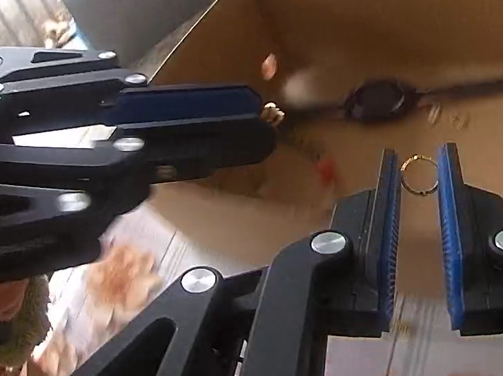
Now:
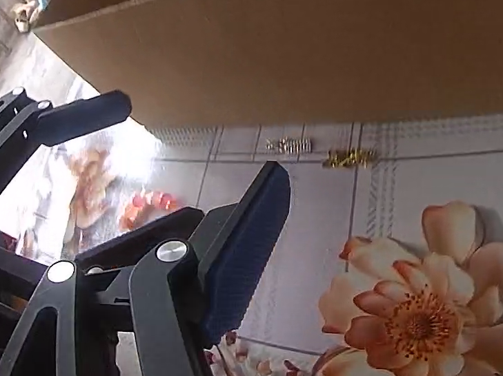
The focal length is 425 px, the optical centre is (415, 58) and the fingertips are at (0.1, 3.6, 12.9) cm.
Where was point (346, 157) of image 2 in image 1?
[387, 323]
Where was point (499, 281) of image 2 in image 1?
out of view
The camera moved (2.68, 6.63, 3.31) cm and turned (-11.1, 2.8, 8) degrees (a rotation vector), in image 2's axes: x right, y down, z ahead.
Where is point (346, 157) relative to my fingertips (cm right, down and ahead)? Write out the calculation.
Match in image 1: (387, 323)
Lens distortion: too large to triangulate
Estimated depth: about 21.1 cm
Right of the camera: about -3.5 cm
Down from the camera: about 5.1 cm
Offset = (right, down, depth) - fingertips = (-3.5, 5.1, 21.1) - (0.1, 3.6, 12.9) = (-3.6, 1.5, 8.2) cm
Would the fingertips close on that exact spot? no
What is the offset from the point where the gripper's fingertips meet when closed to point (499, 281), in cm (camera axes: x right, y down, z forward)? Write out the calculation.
Match in image 1: out of view, so can't triangulate
Estimated depth: about 15.7 cm
Right of the camera: about 3.5 cm
Down from the camera: about 9.3 cm
Offset = (right, down, depth) - fingertips = (3.5, 9.3, 15.7) - (0.1, 3.6, 12.9) = (3.4, 5.7, 2.8) cm
Would the fingertips close on that exact spot? no
